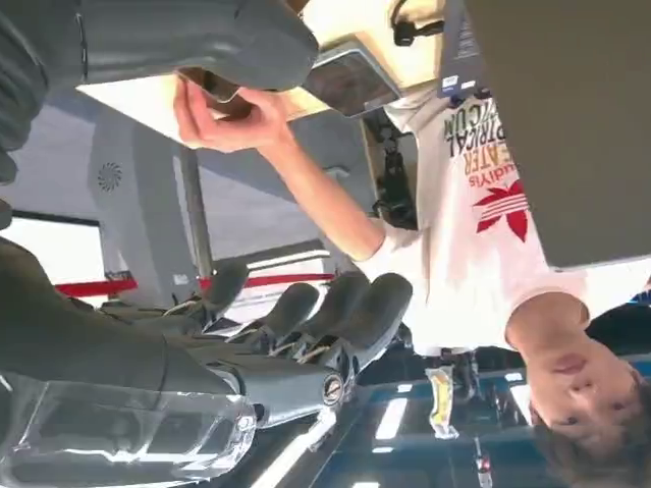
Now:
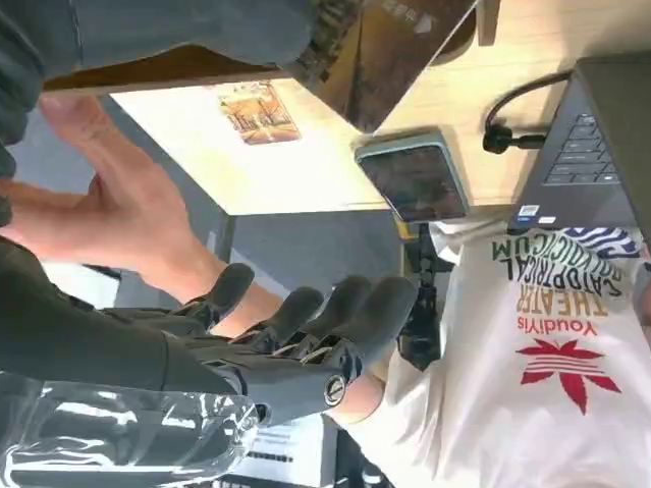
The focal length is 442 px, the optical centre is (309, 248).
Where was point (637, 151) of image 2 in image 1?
[495, 44]
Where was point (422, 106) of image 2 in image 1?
[336, 17]
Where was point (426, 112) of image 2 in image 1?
[338, 24]
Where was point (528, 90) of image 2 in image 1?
out of view
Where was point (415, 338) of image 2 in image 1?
[391, 206]
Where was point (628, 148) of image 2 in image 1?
[488, 42]
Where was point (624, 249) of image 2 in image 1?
hidden
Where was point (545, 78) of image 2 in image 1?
out of view
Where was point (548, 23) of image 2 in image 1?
out of view
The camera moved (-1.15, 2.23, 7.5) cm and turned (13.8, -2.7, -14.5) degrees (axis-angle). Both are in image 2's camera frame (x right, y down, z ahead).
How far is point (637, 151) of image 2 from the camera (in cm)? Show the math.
In image 1: (495, 44)
Lens distortion: small
With the camera's turn undone = (495, 44) rotated by (-13.8, 2.7, 14.5) degrees = (538, 210)
Shift in x = 538 - 637 = -99 px
Pixels from centre = 538 - 309 = 229 px
Depth = (focal length × move right - pixels from centre × move ahead) / shift = (442 × (-1.15) - 229 × 7.5) / (-99) = (-508.3 - 1717.5) / (-99) = -2225.8 / (-99) = 22.5 cm
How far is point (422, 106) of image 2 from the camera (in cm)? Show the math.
In image 1: (336, 17)
Lens distortion: small
With the camera's turn undone = (336, 17) rotated by (-13.8, 2.7, 14.5) degrees = (393, 153)
Shift in y = 153 - 106 = 47 px
Pixels from centre = 153 - 248 = -95 px
Depth = (focal length × move down - pixels from centre × move ahead) / shift = (442 × 2.23 - (-95) × 7.5) / 47 = (985.66 - (-712.5)) / 47 = 1698.16 / 47 = 36.1 cm
